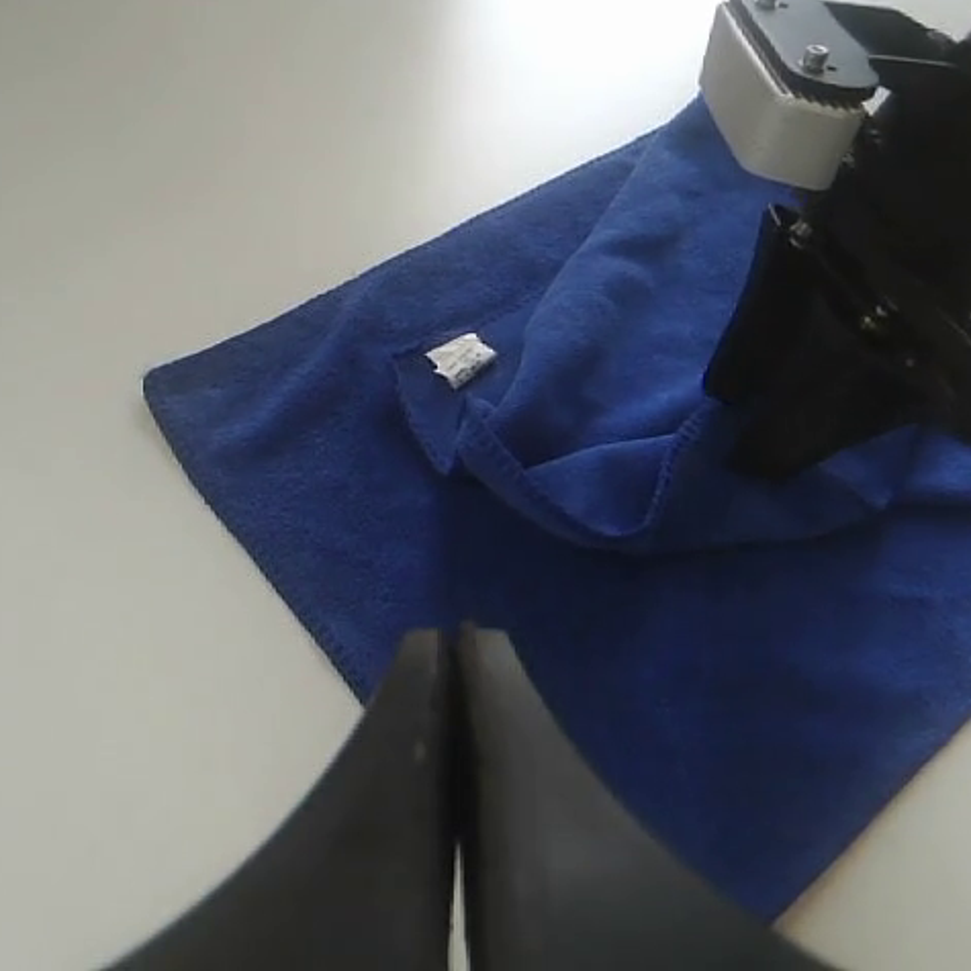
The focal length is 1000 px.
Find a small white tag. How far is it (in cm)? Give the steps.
Pixel: (458, 358)
Edges: (436, 373), (488, 348)
Size in the image = √((488 − 436)² + (373 − 348)²) = 58 px
Physical size ≈ 2.5 cm
Depth = focal length × physical size / size in the image = 1000 × 2.5 / 58 = 43.1 cm
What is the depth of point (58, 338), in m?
0.422
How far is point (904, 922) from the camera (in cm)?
30.7
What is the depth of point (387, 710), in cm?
9.5
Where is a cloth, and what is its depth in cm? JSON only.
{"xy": [755, 653], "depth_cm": 35.3}
